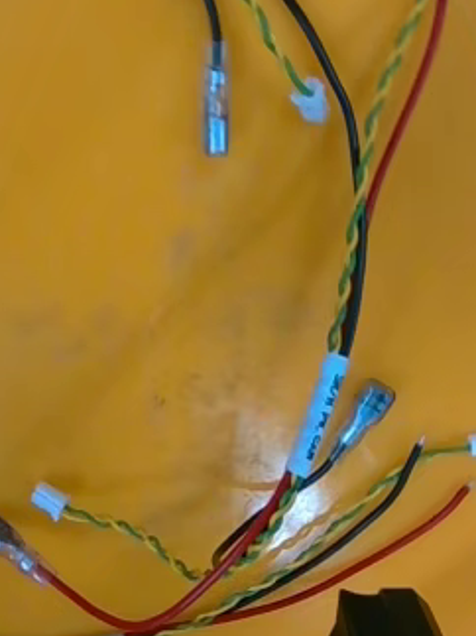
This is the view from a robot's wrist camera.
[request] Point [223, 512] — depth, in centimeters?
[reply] 20 centimeters
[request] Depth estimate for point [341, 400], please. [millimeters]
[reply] 188 millimeters
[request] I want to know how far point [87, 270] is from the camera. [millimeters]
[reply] 165 millimeters
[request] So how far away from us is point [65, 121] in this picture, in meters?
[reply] 0.15 meters
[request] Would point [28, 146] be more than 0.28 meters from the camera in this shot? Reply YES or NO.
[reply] NO
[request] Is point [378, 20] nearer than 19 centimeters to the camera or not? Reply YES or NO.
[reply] YES
